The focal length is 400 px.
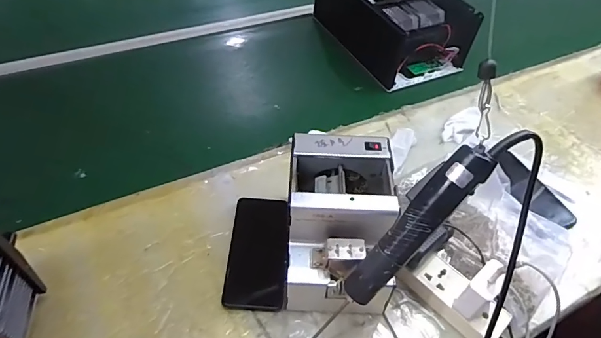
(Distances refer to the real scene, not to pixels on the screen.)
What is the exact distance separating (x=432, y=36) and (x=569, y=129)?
32.2 centimetres

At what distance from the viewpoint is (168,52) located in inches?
39.80

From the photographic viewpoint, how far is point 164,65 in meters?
1.055

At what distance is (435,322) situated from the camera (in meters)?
0.503

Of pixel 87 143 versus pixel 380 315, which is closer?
pixel 380 315

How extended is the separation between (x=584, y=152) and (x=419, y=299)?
46.3 cm

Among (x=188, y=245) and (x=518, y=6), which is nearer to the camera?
(x=188, y=245)

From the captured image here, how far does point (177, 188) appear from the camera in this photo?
617 mm

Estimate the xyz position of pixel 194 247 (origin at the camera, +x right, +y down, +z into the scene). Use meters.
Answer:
(-0.146, 0.107, 0.551)

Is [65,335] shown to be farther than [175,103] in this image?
No

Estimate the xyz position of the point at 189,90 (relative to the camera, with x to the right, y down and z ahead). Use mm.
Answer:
(-319, -227, 1153)

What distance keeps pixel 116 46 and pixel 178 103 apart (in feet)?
0.891

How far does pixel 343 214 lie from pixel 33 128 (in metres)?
0.831

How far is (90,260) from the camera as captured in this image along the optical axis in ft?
1.704

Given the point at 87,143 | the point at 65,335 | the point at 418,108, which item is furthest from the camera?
the point at 87,143

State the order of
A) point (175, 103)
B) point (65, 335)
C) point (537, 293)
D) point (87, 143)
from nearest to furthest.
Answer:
point (65, 335) < point (537, 293) < point (87, 143) < point (175, 103)

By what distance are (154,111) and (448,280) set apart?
91.5cm

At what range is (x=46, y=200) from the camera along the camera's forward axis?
963 millimetres

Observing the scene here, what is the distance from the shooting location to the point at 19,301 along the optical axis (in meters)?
0.424

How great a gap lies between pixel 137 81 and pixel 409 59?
0.687 meters

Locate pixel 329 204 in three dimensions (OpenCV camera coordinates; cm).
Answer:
(3.3, 4.0, 44.8)

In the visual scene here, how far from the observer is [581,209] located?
2.103ft

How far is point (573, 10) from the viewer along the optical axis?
5.164 ft
